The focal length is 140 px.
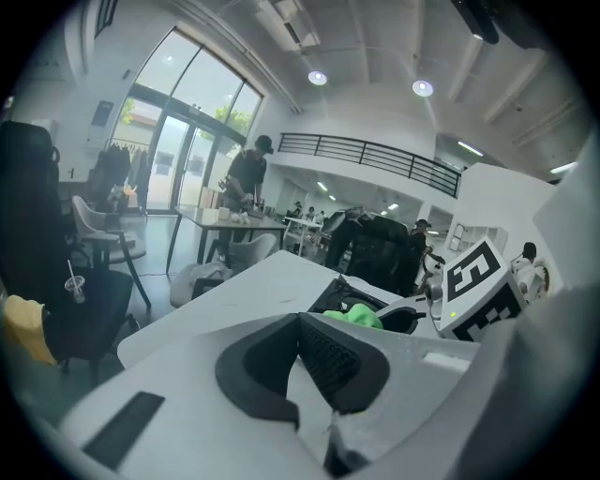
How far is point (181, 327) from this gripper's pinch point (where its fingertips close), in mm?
247

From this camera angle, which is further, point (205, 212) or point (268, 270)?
point (205, 212)

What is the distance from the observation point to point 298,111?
13.745 feet

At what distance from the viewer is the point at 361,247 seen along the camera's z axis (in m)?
1.138

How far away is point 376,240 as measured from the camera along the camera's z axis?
1104mm

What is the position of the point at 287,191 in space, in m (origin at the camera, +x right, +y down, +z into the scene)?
(-0.497, -2.273, 6.168)

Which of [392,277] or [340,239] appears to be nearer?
[392,277]

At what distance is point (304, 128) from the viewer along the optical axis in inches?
168.08

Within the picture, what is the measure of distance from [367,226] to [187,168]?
13.490 ft

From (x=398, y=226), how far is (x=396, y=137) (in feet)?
13.648

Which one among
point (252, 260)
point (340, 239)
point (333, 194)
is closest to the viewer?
point (252, 260)

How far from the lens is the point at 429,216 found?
119.15 inches

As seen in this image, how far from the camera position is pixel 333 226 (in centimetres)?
190.5

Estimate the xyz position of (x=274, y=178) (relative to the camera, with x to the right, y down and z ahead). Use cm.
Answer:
(-93.7, -247.2, 519.9)

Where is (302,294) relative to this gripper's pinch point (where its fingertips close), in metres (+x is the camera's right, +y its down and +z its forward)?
(0.004, 0.109, 0.311)

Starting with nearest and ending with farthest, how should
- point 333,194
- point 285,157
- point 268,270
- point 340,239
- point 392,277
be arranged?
point 268,270
point 392,277
point 340,239
point 285,157
point 333,194

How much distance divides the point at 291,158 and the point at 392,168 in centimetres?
323.7

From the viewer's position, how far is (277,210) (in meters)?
6.107

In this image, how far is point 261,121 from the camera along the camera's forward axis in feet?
11.969

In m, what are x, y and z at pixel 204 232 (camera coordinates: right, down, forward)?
(-0.650, -0.064, 0.885)

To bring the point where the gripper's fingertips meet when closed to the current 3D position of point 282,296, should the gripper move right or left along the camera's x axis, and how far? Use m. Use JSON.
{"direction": "left", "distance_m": 0.052}

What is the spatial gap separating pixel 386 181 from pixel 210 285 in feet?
14.605

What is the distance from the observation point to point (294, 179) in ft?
19.717

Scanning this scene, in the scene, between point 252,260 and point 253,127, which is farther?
point 253,127

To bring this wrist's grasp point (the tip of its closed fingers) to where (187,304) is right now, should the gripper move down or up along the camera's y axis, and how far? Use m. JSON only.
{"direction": "down", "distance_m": 0.076}

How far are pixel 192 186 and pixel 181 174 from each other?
0.425 meters

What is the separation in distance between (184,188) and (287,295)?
13.443 ft
